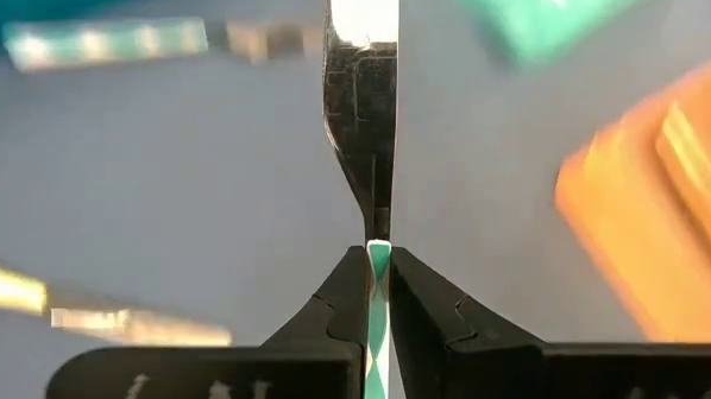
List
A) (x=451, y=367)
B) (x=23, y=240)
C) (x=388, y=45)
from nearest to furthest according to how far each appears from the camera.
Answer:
1. (x=451, y=367)
2. (x=388, y=45)
3. (x=23, y=240)

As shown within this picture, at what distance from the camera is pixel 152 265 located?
0.216m

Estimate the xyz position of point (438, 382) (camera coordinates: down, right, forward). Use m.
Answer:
(0.032, 0.014, 0.067)

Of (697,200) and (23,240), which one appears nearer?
(23,240)

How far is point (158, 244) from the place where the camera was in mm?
219

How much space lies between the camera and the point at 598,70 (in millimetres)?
257

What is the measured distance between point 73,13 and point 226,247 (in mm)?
184

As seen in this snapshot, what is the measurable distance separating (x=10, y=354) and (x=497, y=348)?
0.262m

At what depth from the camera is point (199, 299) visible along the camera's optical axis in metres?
0.214

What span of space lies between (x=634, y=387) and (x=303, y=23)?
0.262 meters

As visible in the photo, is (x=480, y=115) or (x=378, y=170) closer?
(x=378, y=170)

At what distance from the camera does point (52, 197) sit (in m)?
0.221

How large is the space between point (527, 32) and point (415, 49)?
68mm

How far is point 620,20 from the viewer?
0.265 m

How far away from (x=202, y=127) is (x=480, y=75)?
0.179m

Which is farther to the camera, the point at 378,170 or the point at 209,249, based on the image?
the point at 209,249

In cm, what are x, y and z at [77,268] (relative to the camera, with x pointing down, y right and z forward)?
(3.9, -15.7, 21.4)

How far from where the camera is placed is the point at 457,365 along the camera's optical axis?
0.059 meters

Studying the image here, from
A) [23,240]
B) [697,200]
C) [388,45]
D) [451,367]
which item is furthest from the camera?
[697,200]

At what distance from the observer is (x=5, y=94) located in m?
0.233

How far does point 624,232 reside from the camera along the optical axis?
19.6cm

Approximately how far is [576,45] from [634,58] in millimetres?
40

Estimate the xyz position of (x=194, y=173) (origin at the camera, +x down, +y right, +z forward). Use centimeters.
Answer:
(-1.5, -9.6, 22.9)
